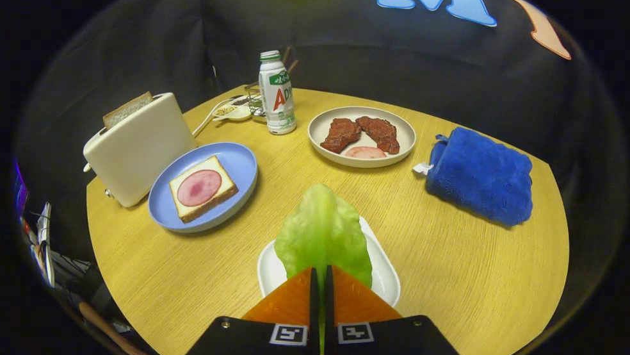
1. How far is the lettuce leaf at (322, 235) from where the picture was taken? [centimetres] Roughly is fine.
14
2. Find the distance between the point at (474, 297) and the camera. [centimetres] Roughly is fine.
16
3. Checking: how far is the white tray at (385, 270) from my camera right now? [centimetres] Roughly is fine.
19
4. Distance of the blue towel at (481, 174) from the lens? [centimetres] Roughly is fine.
23
5. Given the beige plate at (401, 129) and the bread at (201, 189), return the one farther from the camera.
beige plate
6. how far apart the lettuce leaf at (322, 235) and the blue towel at (481, 174)
[centimetres] Roughly is fine.
25
